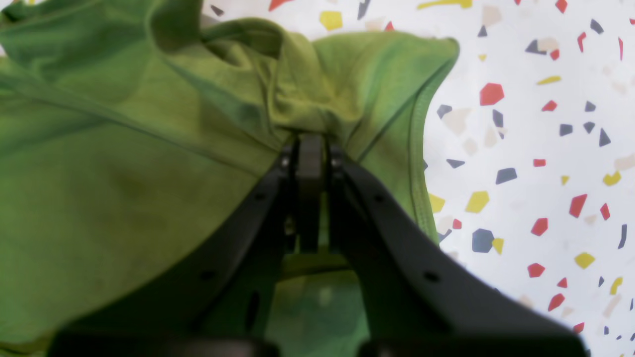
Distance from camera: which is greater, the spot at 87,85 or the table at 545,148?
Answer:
The table at 545,148
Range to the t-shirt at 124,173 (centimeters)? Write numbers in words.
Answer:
Fourteen centimetres
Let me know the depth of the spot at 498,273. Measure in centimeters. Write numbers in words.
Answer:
Sixteen centimetres
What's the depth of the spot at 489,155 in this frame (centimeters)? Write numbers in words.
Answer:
Fifteen centimetres
